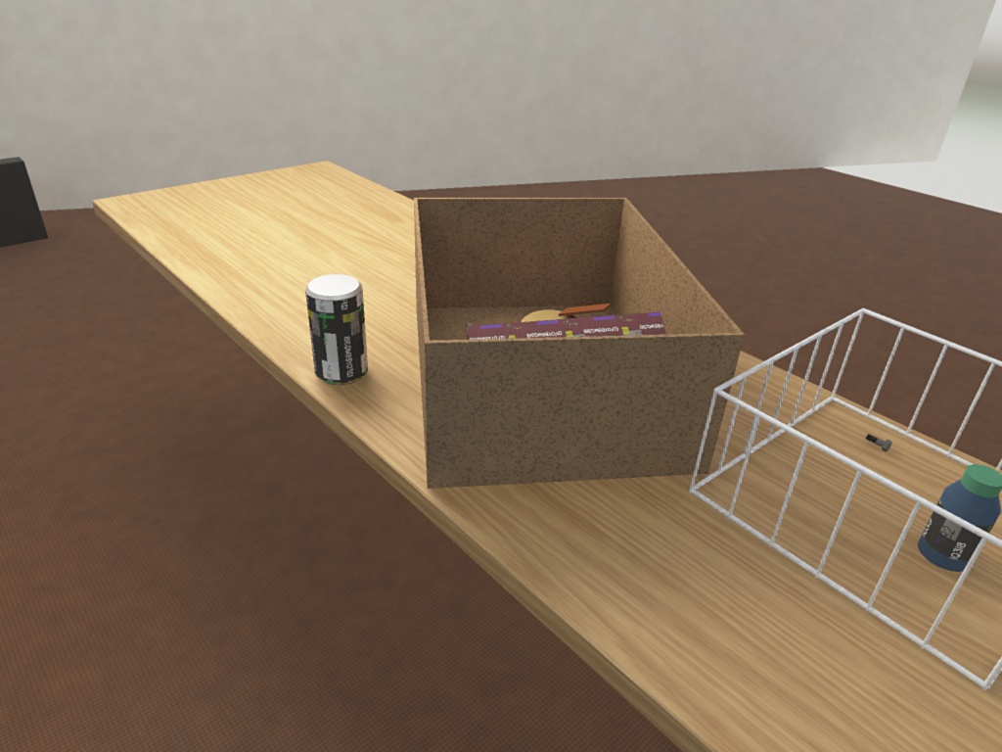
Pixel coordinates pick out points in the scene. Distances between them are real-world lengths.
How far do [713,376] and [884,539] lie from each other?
227mm

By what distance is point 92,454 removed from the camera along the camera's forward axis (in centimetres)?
196.9

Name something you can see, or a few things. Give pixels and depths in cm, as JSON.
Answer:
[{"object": "bottle", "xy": [968, 505], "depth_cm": 61.4}, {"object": "tile", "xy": [584, 309], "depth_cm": 93.7}]

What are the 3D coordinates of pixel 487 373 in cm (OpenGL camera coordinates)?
(-1.2, 0.2, -64.5)

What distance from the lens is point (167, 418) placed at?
83.70 inches

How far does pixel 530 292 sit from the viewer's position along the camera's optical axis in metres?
1.049

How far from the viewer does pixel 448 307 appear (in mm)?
1045

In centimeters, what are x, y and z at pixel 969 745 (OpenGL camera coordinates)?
(33.7, -26.6, -50.4)

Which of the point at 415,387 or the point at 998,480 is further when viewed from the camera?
the point at 415,387

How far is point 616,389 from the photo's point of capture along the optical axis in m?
0.674

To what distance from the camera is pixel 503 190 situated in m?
4.156

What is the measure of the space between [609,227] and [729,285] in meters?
2.308

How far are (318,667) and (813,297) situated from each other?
2.573m

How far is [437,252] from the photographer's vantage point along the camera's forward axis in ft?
3.266

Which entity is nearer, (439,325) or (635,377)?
(635,377)

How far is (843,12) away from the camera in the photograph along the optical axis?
434.3cm

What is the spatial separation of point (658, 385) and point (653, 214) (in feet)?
11.222

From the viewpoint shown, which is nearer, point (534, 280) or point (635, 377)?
point (635, 377)
